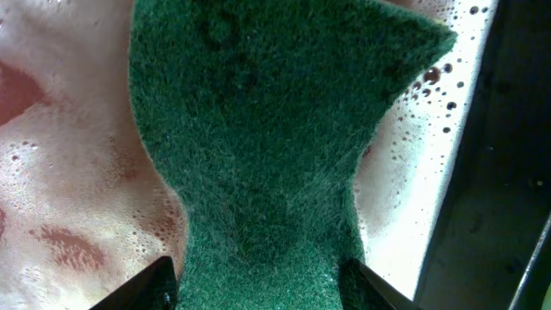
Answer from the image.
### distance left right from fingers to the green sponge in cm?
Right: 0.4 centimeters.

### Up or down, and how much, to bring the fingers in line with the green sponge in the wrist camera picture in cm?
Up: 5.9 centimeters.

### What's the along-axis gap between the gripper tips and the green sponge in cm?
0.9 centimeters.

